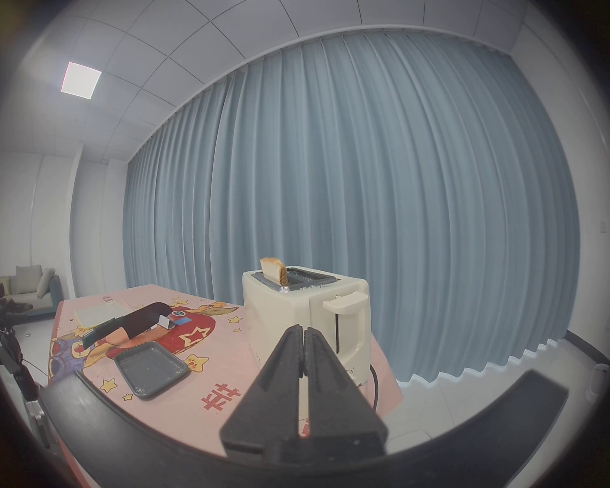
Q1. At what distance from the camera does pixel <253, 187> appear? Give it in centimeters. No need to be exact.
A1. 109 centimeters

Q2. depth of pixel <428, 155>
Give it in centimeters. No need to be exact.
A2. 77 centimeters

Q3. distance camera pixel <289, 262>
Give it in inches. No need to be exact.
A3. 41 inches

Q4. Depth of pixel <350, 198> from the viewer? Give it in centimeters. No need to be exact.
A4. 92 centimeters

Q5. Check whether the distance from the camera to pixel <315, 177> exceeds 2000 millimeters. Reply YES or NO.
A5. NO

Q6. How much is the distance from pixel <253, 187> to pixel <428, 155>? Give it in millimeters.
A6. 1155 millimeters

